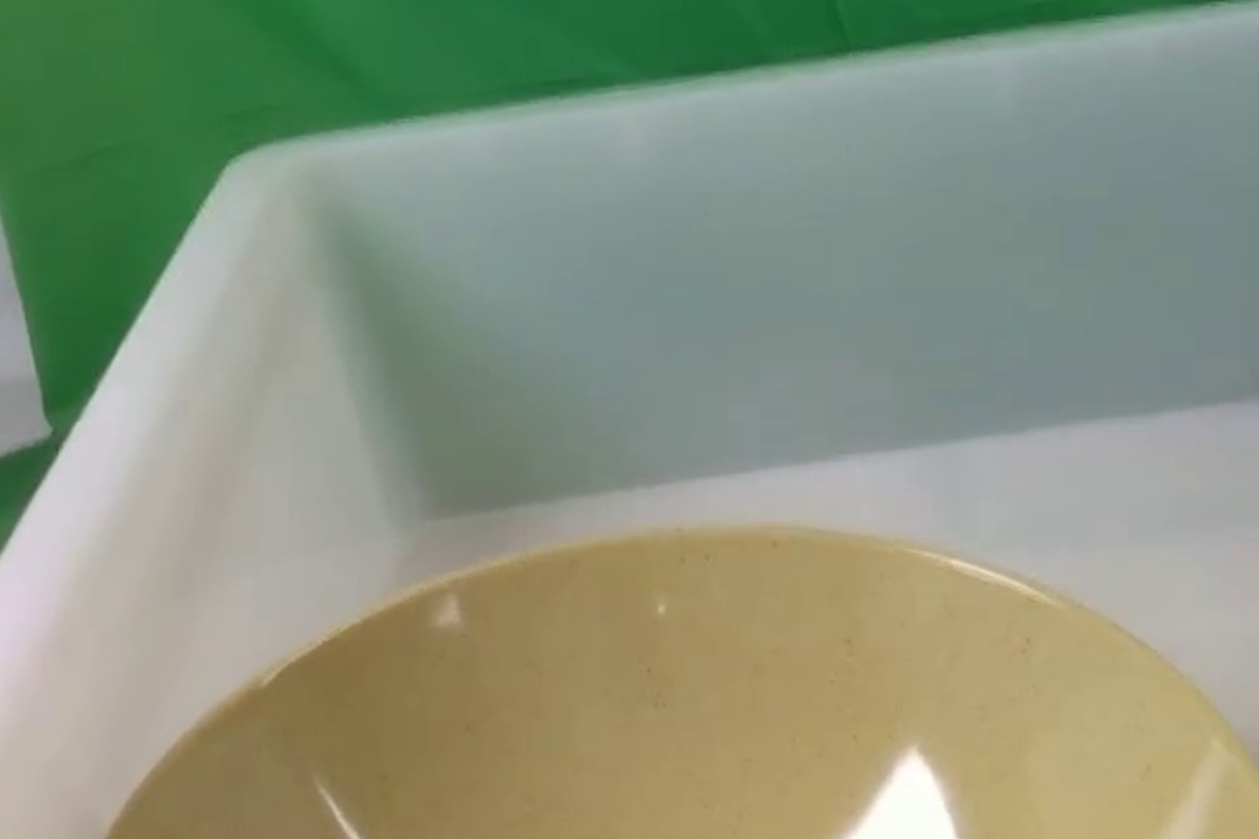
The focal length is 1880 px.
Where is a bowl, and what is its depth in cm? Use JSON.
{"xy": [719, 727], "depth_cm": 44.1}
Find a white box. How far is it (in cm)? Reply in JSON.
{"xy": [1145, 299], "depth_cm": 67.3}
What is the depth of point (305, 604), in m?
0.544
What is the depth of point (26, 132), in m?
0.697
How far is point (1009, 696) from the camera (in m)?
0.427
